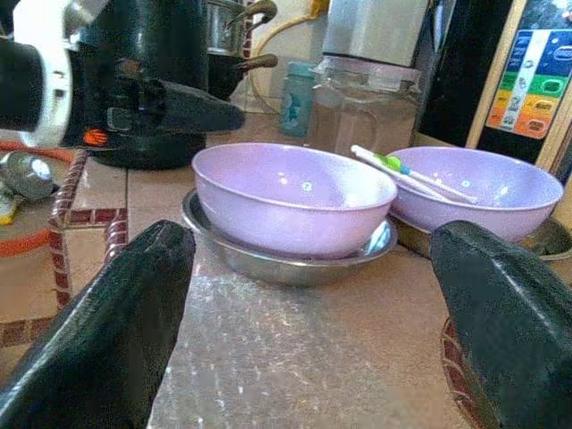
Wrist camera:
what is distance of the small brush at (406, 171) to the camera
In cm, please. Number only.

33.1

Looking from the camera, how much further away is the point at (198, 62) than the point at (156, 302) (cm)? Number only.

34.1

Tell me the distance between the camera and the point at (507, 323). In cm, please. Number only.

6.8

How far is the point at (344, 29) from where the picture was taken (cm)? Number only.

42.6

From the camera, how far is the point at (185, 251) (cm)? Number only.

8.6

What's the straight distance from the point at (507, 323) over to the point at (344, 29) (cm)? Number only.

42.9

